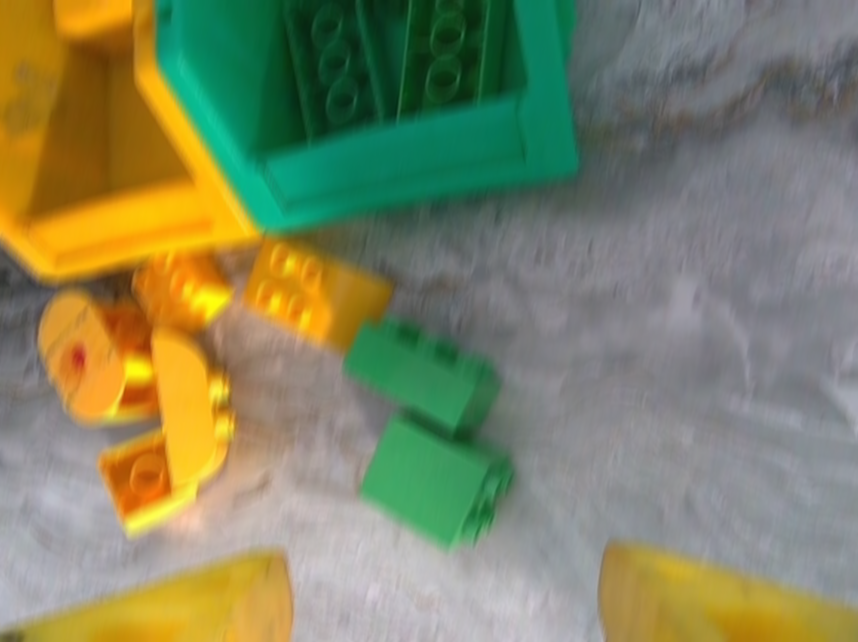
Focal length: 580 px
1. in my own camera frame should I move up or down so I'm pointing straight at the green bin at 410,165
up
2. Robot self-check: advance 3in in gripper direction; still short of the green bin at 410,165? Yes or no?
yes
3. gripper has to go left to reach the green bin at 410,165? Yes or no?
yes
